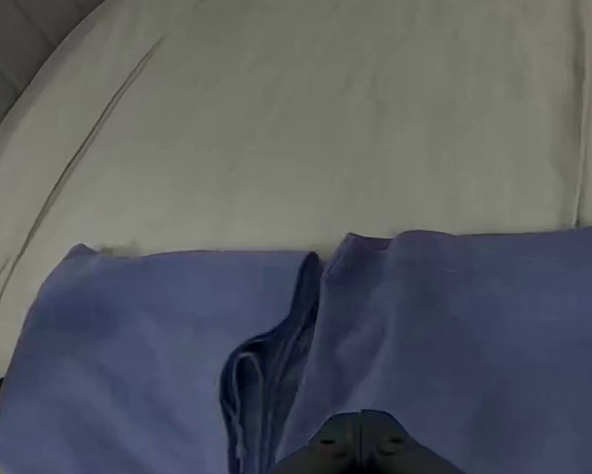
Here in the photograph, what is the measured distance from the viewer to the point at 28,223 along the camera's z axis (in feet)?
1.379

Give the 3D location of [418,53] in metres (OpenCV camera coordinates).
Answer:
(0.087, -0.136, 0.283)

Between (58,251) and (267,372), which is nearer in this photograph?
(267,372)

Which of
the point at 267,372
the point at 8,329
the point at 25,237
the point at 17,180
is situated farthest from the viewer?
the point at 17,180

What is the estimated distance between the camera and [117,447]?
193mm

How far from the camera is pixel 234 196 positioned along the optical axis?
283 millimetres

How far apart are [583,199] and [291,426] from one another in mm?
175

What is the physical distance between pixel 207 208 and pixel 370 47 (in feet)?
0.581

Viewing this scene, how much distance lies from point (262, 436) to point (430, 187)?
0.496ft

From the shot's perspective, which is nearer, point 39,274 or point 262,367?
point 262,367

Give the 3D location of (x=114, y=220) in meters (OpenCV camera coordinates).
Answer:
(-0.152, -0.014, 0.336)

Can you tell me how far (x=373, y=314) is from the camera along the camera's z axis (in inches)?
7.09

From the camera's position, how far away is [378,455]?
0.255ft

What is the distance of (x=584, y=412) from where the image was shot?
12.3 centimetres

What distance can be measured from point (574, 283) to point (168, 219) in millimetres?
260

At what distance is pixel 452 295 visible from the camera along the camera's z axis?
0.170 m

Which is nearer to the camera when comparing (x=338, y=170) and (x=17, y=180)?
(x=338, y=170)

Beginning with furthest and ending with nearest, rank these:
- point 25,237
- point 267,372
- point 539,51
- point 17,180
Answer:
1. point 17,180
2. point 25,237
3. point 539,51
4. point 267,372

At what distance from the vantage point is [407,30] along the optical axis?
1.000ft

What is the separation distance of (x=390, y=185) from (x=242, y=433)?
5.91 inches

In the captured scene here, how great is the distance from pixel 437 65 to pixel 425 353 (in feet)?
0.673

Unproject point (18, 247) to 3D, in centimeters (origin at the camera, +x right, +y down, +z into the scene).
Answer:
(-30.5, 1.0, 40.5)

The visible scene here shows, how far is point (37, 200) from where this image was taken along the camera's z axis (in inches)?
17.31
